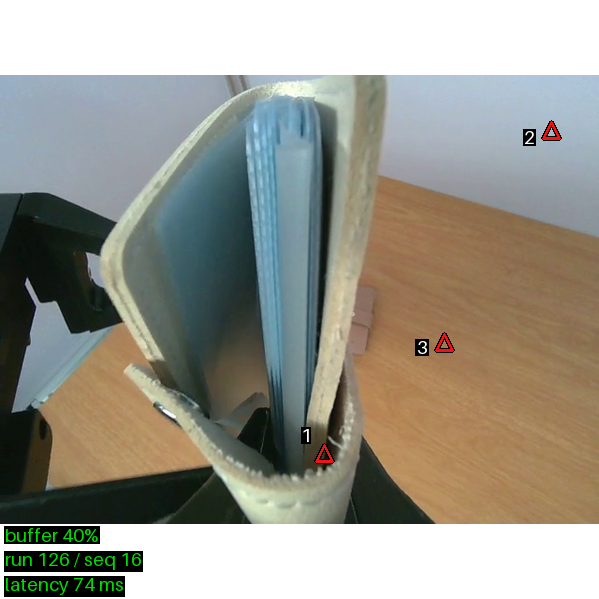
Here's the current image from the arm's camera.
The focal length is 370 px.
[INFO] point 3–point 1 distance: 46.0 cm
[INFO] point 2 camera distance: 45.8 cm
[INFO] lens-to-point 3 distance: 48.7 cm
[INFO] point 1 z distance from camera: 6.9 cm
